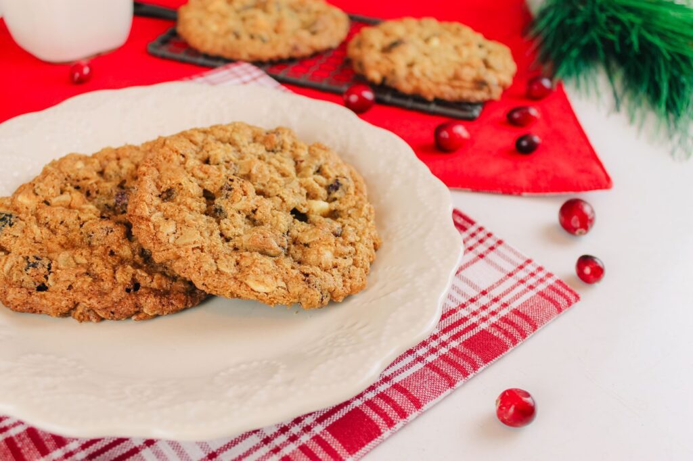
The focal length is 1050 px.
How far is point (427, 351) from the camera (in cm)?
39.0
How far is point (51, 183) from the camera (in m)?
0.40
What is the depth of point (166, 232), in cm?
37.0
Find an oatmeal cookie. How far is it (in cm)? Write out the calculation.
Location: (255, 216)
Edges: (141, 182), (375, 249)
Span in pixels = sqrt((375 - 141)^2 + (249 - 182)^2) = 243 px
True span ≈ 9.0 cm
Distance from the camera = focal length * true span / span in pixels = 1050 * 9.0 / 243 = 38.9 cm
